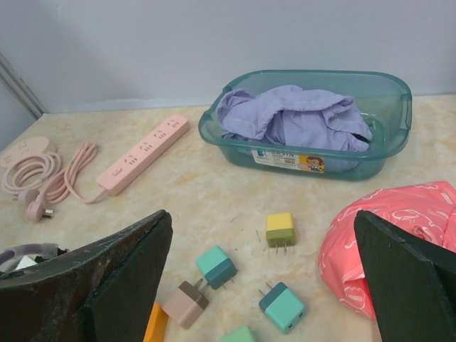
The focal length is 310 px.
**Question:** If the brown adapter at (185, 304) slides right in the image, does the sideways gap between it and the teal adapter at (282, 306) get smaller?
**Answer:** Yes

**Question:** Swiping on a touchscreen showing this image from the teal adapter at (282, 306) straight over to the brown adapter at (185, 304), would the swipe go right or left?
**Answer:** Left

